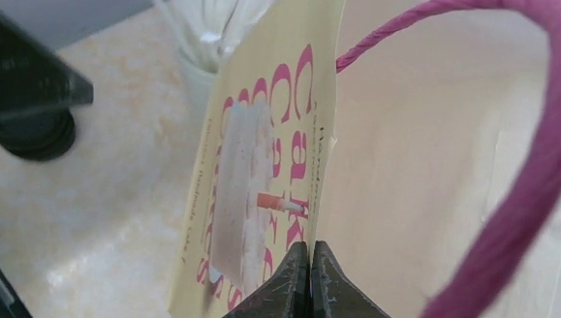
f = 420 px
farther item, point (296,57) vs point (259,117)	Point (259,117).
point (31,14) farther than point (16,43) by	0.479 meters.
proximity winner point (454,200) vs point (45,223)	Point (454,200).
point (13,281) depth estimate	0.531 meters.
